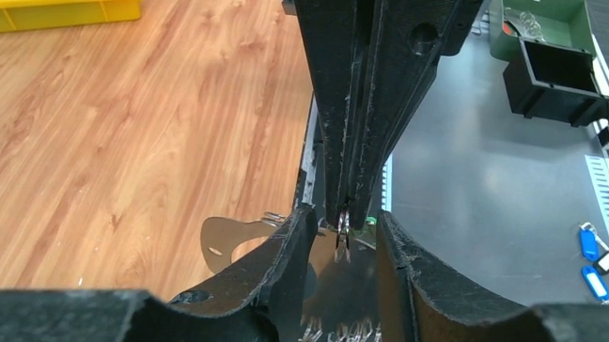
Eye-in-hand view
Does the black bin located at (535, 87) surpass 10 centimeters in width?
Yes.
How far does the yellow bin located at (14, 12) sit from the black bin located at (535, 87) in centimeters? Number only.
78.6
Checking: how far is the yellow bin located at (14, 12) from my camera right now in centimeters? Number only.
57.5
